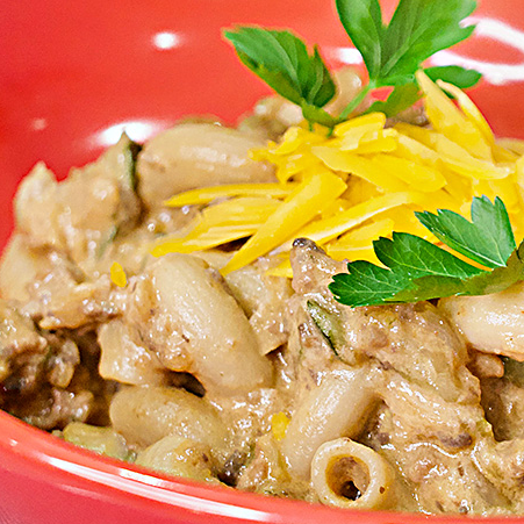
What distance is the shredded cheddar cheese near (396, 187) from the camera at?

249 mm

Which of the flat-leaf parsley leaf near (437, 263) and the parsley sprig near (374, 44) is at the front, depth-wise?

the flat-leaf parsley leaf

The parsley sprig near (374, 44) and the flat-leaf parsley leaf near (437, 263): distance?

53 mm

